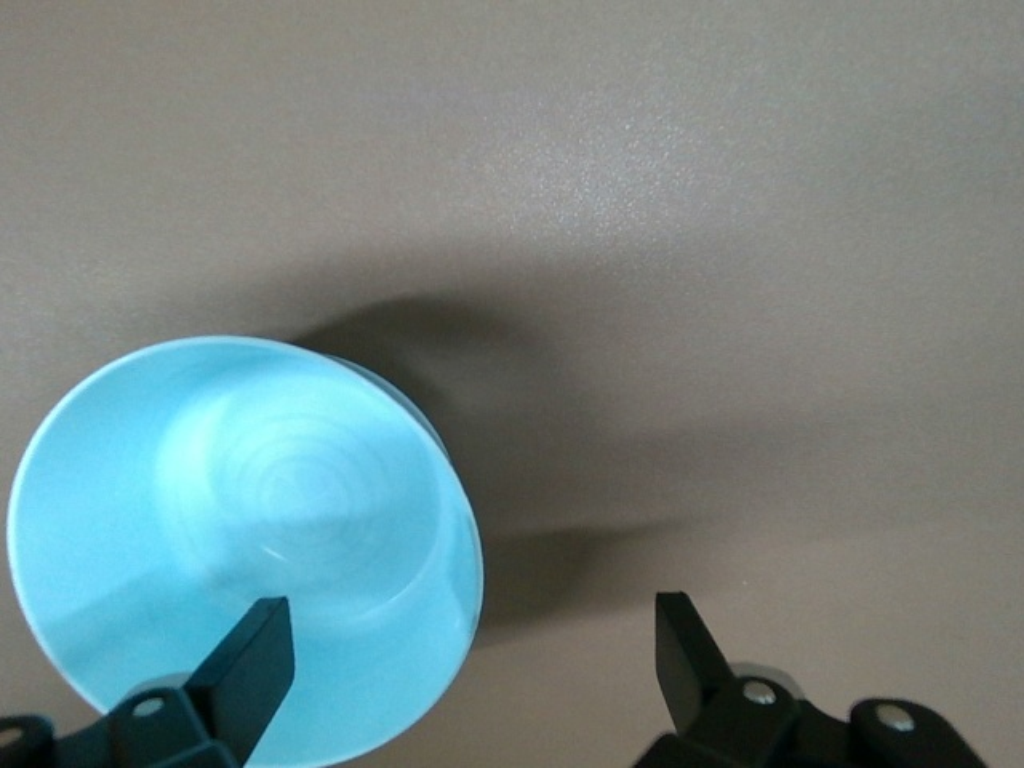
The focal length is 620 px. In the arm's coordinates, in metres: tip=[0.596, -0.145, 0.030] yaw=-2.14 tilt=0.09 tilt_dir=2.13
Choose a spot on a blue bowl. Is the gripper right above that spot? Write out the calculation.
Blue bowl: at (218, 472)
Going straight down, the gripper lands at: (476, 607)
Offset right in the picture ≈ -0.086 m
Offset up in the picture ≈ 0.026 m
Picture right, in the arm's axes = (cos(yaw), sin(yaw)) = (cos(-2.14), sin(-2.14)) = (-0.539, -0.842)
Picture up, in the arm's axes = (-sin(yaw), cos(yaw)) = (0.842, -0.539)
Move = offset right × picture right + offset up × picture up = -0.086 × (-0.539, -0.842) + 0.026 × (0.842, -0.539) = (0.068, 0.058) m
Target = tip + move = (0.596, -0.145) + (0.068, 0.058) = (0.664, -0.087) m
Distance to move = √(0.068² + 0.058²) = 0.089 m
Lined up (within 0.02 m)? 0.089 ≥ 0.02, so no
